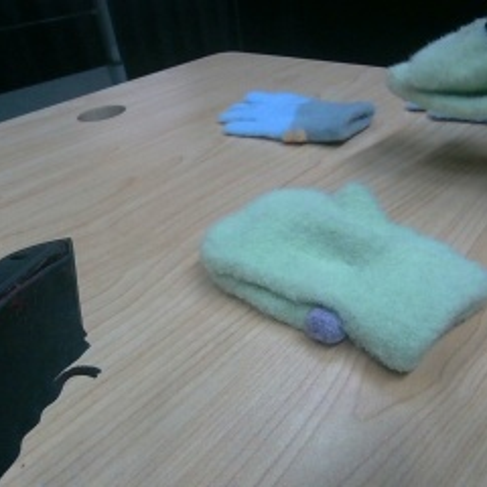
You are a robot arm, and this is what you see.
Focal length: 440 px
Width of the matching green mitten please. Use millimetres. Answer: The matching green mitten: about 103 mm.
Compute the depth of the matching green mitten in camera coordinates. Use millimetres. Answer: It's roughly 177 mm from the lens.
